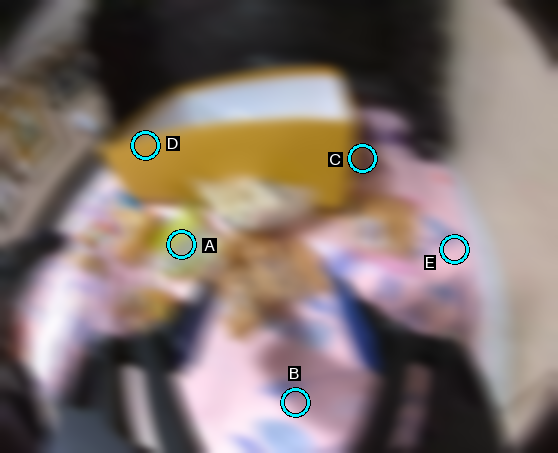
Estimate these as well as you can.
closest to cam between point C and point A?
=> point A
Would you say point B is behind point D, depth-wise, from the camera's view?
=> no
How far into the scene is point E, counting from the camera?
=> approx. 19 centimeters
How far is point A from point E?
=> approx. 31 centimeters
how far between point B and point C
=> approx. 32 centimeters
